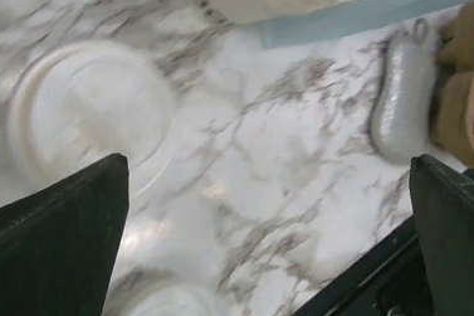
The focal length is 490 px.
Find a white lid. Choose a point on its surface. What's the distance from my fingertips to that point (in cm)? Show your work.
Where the fingertips would meet: at (268, 166), depth ≈ 14.9 cm
White lid: at (89, 101), depth ≈ 25.4 cm
Ahead = object depth − fingertip depth = 25.4 − 14.9 = 10.5 cm
Right of the fingertips ≈ -9.7 cm
Down from the fingertips ≈ -2.0 cm
Distance = √(ahead² + right² + down²) = √(10.5² + (-9.7)² + (-2.0)²) = 14.4 cm
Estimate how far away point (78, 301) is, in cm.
11.3
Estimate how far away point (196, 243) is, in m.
0.411
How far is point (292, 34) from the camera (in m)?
0.455
